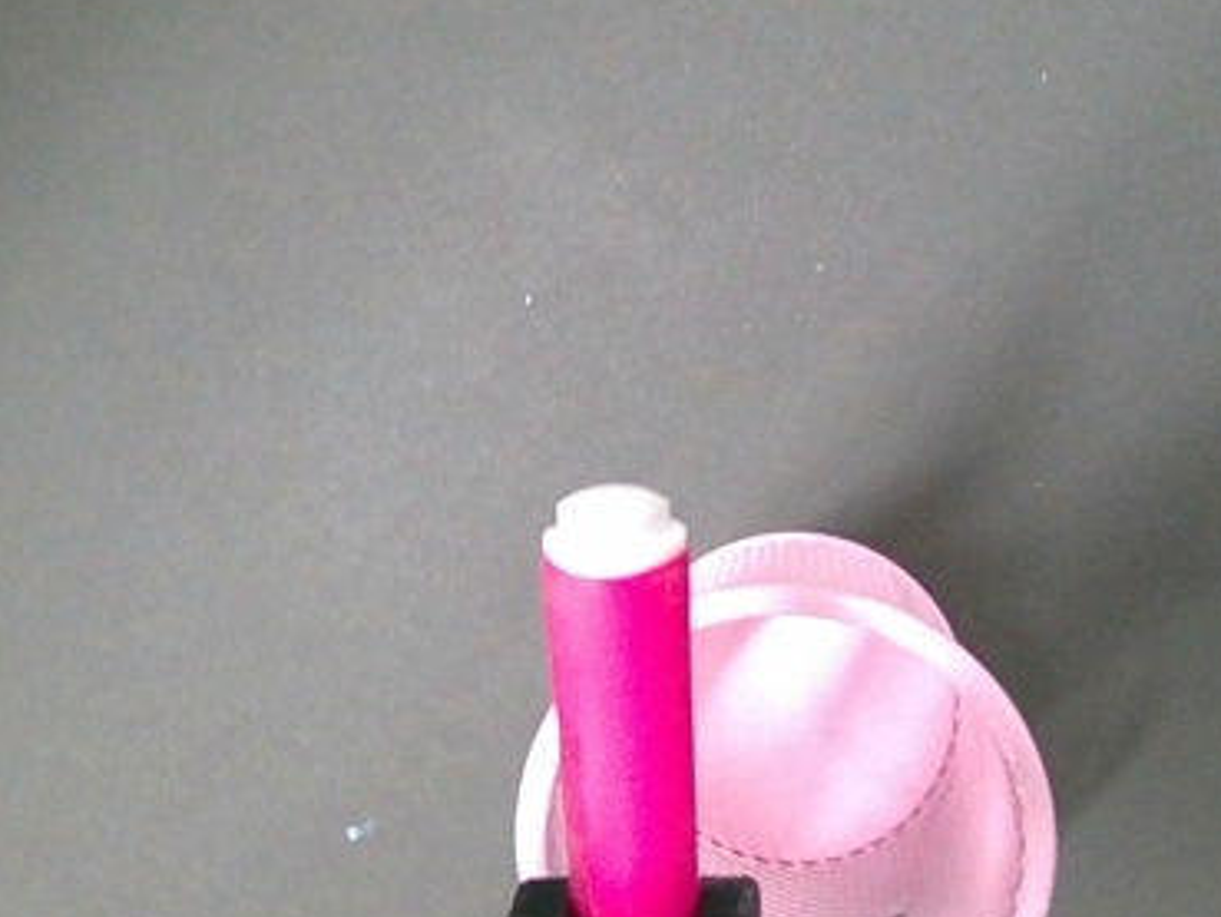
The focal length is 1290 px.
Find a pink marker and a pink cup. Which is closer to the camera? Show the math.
Pink marker: at (613, 547), depth ~ 13.3 cm
Pink cup: at (868, 769), depth ~ 30.2 cm
Comparison: 13.3 < 30.2
Closer to the camera: pink marker
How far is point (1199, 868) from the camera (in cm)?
30.4
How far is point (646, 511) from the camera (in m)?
0.137
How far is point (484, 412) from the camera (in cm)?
30.3
